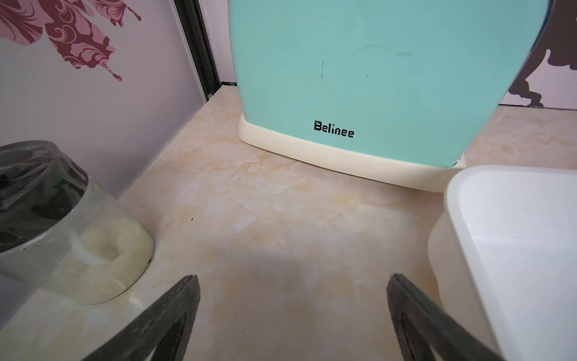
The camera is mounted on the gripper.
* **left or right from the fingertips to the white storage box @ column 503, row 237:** Right
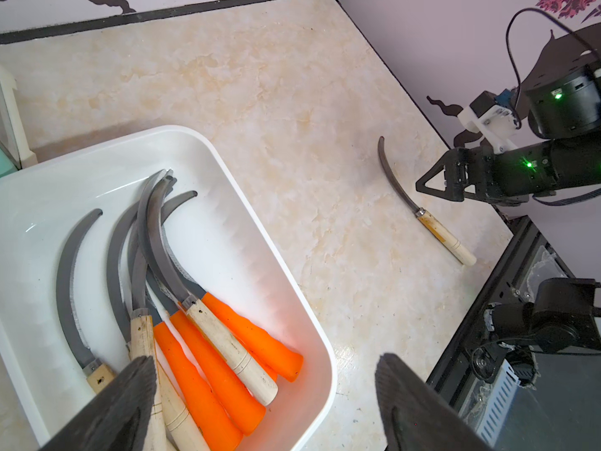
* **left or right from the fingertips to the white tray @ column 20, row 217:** Left
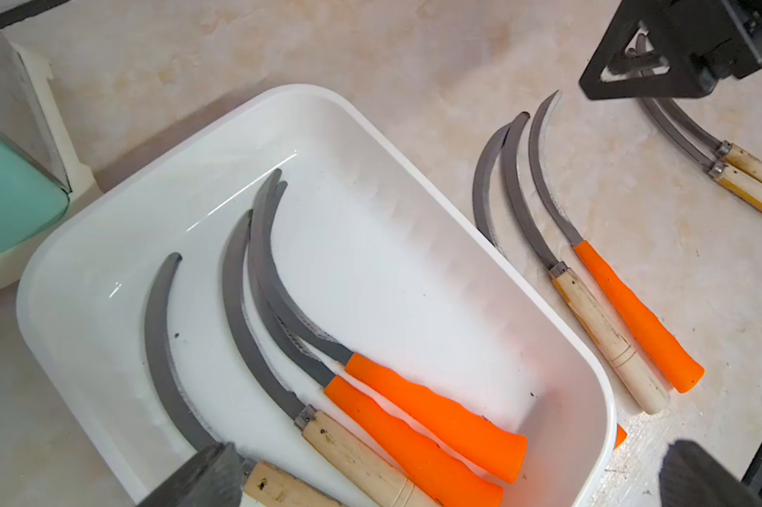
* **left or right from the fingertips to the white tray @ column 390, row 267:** Left
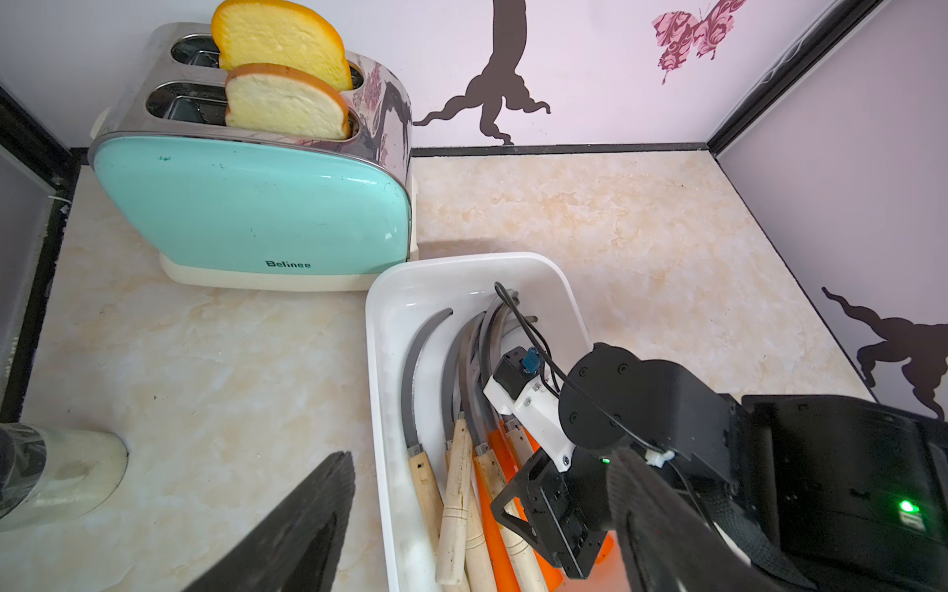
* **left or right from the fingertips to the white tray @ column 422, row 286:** Left
